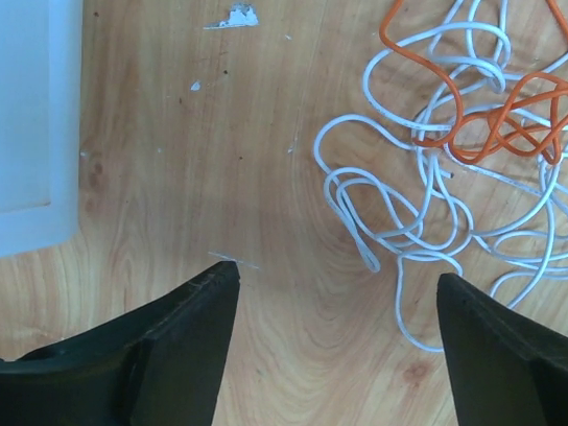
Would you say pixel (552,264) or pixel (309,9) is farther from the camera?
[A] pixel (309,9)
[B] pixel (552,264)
[B] pixel (552,264)
